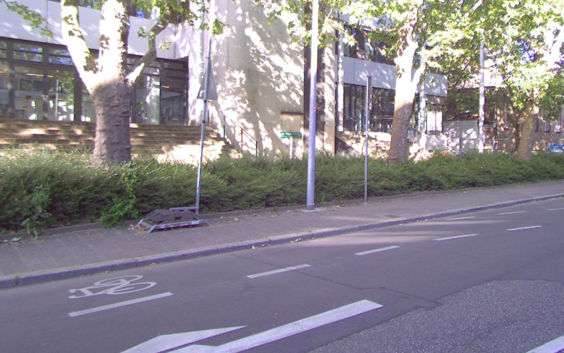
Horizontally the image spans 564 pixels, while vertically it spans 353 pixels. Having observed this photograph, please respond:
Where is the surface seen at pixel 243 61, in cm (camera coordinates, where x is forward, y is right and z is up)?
(1895, -159, 467)

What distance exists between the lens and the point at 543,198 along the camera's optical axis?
46.4 ft

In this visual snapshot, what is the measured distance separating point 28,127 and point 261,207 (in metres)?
9.20

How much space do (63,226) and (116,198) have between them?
3.01ft

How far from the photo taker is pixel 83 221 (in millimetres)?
7823

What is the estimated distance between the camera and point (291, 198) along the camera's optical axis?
10584 mm

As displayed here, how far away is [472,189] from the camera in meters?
15.2

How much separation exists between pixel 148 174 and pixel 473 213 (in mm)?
7516

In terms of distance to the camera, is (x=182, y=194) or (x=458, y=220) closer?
(x=182, y=194)

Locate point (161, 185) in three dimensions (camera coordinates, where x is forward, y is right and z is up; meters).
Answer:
(8.59, -2.25, -0.15)

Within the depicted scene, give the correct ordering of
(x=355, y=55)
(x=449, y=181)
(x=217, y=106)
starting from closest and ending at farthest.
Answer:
(x=449, y=181) → (x=217, y=106) → (x=355, y=55)

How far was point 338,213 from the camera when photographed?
9.98 meters

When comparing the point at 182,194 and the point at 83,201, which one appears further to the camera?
the point at 182,194

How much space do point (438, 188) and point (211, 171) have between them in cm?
757

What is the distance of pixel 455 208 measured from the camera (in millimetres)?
11148

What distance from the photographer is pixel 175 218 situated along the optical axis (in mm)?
8116

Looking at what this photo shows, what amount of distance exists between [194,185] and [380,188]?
18.1 feet

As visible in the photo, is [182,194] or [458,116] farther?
[458,116]

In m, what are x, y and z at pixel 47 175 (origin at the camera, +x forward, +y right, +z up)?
(7.57, -3.82, 0.03)

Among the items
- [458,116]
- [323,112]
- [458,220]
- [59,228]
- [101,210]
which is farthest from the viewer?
[458,116]

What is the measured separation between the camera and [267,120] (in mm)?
19742

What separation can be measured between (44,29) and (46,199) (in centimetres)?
552

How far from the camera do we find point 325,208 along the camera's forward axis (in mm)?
10616
